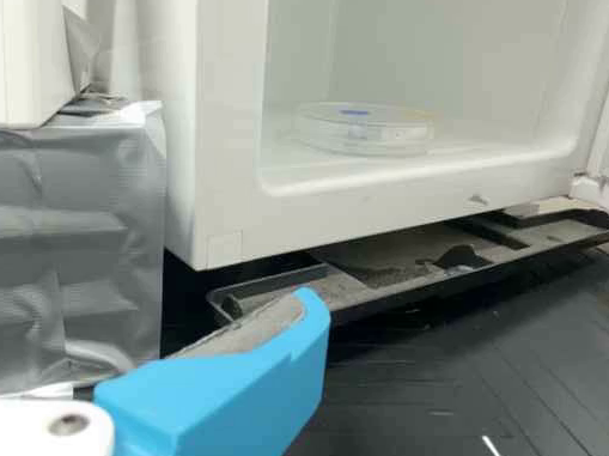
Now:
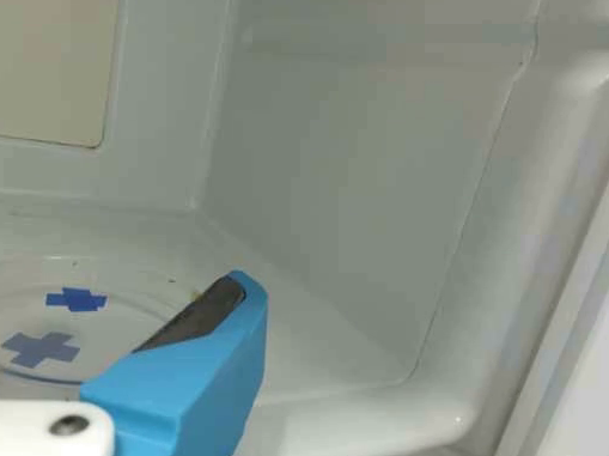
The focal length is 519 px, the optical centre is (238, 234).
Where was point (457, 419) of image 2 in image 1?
[568, 142]
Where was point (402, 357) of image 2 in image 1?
[525, 127]
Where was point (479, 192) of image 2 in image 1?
[564, 15]
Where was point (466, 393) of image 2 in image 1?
[571, 128]
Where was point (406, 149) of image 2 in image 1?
[510, 4]
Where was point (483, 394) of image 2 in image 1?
[581, 125]
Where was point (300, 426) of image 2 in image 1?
[493, 151]
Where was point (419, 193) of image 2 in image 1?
[524, 28]
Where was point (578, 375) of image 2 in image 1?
out of view
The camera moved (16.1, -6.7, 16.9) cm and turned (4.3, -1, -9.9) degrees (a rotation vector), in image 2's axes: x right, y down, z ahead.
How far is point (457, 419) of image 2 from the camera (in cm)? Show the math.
Same point in image 1: (568, 142)
Lens distortion: small
Corrected for the turn = (568, 142) rotated by (-4.3, 1, 9.9) degrees = (586, 240)
Parallax in y = 240 − 419 = -179 px
Pixels from centre = 240 − 234 = 6 px
Depth = (focal length × move down − pixels from centre × move ahead) ÷ parallax = (519 × (-6.7) − 6 × 16.9) ÷ (-179) = (-3477.3 − 101.4) ÷ (-179) = -3578.7 ÷ (-179) = 20.0 cm
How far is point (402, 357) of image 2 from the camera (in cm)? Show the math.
Same point in image 1: (525, 127)
Lens distortion: small
Corrected for the turn = (525, 127) rotated by (-4.3, 1, 9.9) degrees = (545, 217)
Parallax in x = 545 − 402 = 143 px
Pixels from centre = 545 − 238 = 307 px
Depth = (focal length × move right − pixels from centre × move ahead) ÷ parallax = (519 × 16.1 − 307 × 16.9) ÷ 143 = (8355.9 − 5188.3) ÷ 143 = 3167.6 ÷ 143 = 22.2 cm
